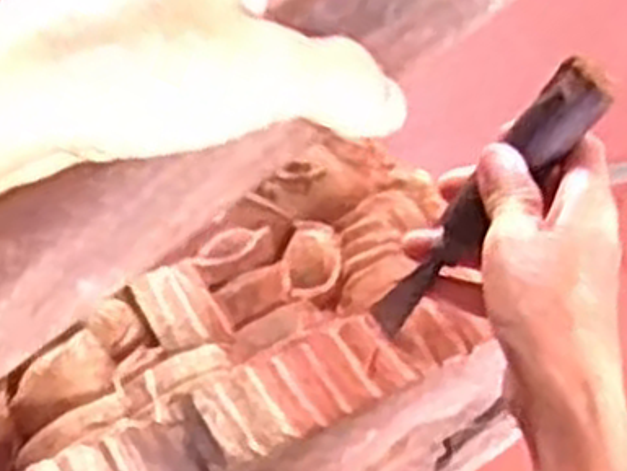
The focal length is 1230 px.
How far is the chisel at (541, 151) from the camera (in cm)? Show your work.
Opposite edges: (596, 73), (385, 334)
Actual size ≈ 14.5 cm
Size in pixels = √((596 − 385)² + (334 − 73)²) = 336 px
Depth = focal length × actual size / size in pixels = 1230 × 14.5 / 336 = 53.1 cm
